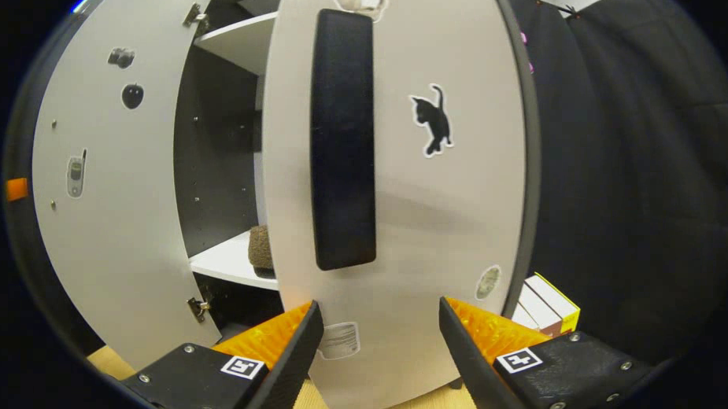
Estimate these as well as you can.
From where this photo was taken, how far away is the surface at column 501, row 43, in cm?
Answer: 19.1 centimetres
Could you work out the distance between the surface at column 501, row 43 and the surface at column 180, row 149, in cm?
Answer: 49.6 centimetres
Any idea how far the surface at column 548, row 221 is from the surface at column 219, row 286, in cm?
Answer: 89.5 centimetres
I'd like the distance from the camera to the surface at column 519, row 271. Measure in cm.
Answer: 25.2 centimetres
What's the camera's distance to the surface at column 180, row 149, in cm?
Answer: 33.3 centimetres
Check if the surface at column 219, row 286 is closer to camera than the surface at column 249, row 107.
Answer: yes
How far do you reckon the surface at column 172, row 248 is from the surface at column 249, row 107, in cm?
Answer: 41.9 centimetres
